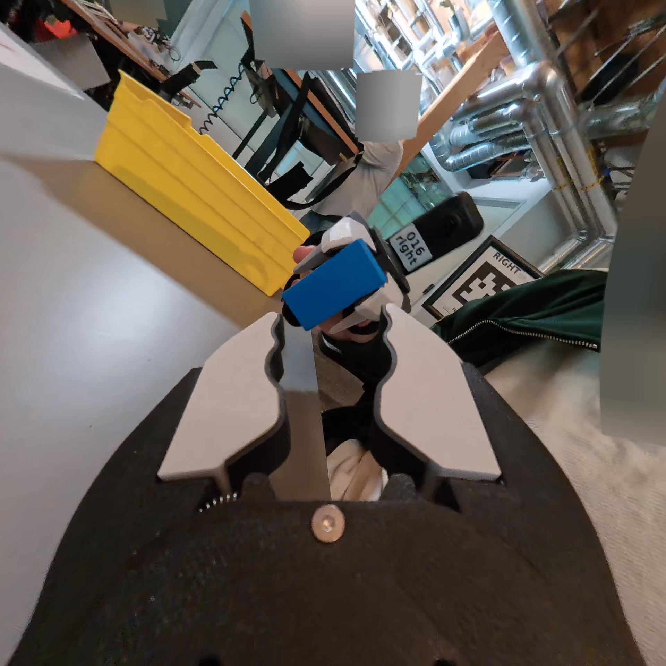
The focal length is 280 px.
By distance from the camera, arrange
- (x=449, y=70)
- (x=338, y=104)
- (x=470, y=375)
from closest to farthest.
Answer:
(x=470, y=375), (x=338, y=104), (x=449, y=70)

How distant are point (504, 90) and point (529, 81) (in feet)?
0.839

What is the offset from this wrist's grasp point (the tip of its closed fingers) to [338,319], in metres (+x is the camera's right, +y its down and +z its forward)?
(0.006, -0.003, 0.106)

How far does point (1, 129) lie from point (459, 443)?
16.80 inches

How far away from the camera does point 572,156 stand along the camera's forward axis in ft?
7.008

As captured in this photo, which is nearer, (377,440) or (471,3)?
(377,440)

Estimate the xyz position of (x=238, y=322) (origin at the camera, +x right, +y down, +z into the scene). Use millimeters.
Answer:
(-105, -12, 310)

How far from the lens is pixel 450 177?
13.325 ft

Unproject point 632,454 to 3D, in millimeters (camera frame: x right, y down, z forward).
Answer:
(201, 82, 187)

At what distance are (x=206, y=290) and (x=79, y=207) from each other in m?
0.123

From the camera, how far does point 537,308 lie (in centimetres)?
30.6

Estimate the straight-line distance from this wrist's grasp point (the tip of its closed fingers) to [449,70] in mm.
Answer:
4716

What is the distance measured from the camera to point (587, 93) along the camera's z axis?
2.335 meters

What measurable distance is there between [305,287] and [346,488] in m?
0.238

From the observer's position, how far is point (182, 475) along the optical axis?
0.062 metres

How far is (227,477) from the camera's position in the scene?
6.3cm

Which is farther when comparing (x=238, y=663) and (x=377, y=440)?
(x=377, y=440)

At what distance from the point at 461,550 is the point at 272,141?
1832 millimetres

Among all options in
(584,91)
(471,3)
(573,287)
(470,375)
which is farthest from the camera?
(584,91)

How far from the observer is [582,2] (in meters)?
2.191

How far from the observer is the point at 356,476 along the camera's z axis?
0.313m

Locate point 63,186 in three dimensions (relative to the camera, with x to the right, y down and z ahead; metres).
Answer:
(-0.247, -0.134, 0.256)

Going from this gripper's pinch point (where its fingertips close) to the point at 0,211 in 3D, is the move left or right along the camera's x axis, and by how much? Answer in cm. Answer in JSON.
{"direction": "left", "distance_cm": 21.9}

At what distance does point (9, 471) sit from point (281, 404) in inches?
4.45

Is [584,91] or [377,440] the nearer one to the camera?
[377,440]

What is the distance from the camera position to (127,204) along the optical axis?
318 millimetres

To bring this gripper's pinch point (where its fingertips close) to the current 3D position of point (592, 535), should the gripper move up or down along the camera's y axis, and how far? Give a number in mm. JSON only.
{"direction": "down", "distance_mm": 47}
